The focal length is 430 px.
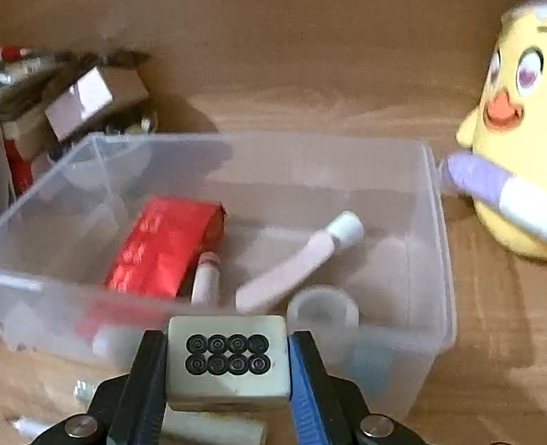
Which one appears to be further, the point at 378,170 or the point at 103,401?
the point at 378,170

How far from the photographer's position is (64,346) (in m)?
0.23

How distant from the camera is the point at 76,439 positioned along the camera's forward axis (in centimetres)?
6.8

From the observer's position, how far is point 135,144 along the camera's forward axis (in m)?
0.31

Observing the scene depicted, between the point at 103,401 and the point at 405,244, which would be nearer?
the point at 103,401

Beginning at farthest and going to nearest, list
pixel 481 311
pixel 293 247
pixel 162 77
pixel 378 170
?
pixel 162 77, pixel 293 247, pixel 378 170, pixel 481 311

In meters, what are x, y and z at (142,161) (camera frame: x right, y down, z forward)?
(-0.101, -0.048, 0.322)

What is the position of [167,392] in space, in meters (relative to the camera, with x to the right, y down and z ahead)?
(-0.027, 0.044, 0.104)

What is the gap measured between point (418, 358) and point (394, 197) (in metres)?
0.15

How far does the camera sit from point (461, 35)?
0.32m

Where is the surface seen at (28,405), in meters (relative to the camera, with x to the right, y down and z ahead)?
(-0.143, 0.109, 0.209)

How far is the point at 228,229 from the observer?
13.07 inches

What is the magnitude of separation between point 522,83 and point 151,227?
0.27 m

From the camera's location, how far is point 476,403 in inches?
7.73

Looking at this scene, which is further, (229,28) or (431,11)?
(229,28)

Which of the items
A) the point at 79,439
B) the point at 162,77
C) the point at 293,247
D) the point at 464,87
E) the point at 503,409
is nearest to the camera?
the point at 79,439

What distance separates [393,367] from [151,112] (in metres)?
0.33

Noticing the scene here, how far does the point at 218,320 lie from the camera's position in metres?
0.12

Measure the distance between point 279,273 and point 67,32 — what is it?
0.33 m

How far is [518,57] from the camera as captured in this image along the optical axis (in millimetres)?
228

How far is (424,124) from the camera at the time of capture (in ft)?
1.22

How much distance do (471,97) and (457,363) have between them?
0.24 m

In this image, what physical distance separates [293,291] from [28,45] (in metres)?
0.39
